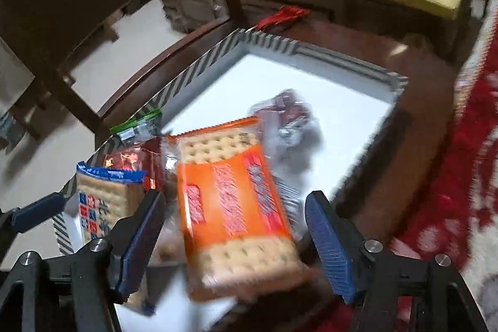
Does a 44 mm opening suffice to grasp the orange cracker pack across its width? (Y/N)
N.

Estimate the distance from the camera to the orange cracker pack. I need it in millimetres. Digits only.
134

